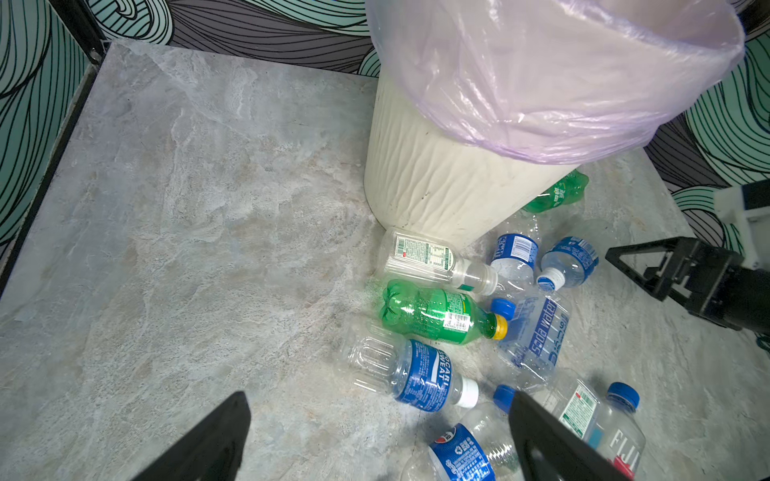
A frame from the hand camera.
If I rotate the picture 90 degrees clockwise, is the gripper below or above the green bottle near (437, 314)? above
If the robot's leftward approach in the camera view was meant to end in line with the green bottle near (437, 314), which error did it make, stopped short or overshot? overshot
